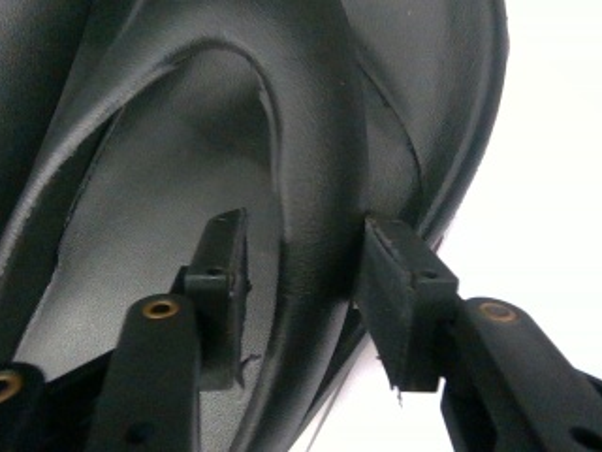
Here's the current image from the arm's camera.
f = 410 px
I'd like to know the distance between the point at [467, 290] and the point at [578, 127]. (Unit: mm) It's about 142 millimetres.
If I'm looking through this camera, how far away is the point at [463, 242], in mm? It's roughly 315 millimetres from the lens.
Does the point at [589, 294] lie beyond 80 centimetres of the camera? no
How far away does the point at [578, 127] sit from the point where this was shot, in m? Estimated at 0.312 metres.
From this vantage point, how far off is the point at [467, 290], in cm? It's roughly 31.4 centimetres from the lens.
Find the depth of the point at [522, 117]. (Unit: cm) 31.4 centimetres from the camera.
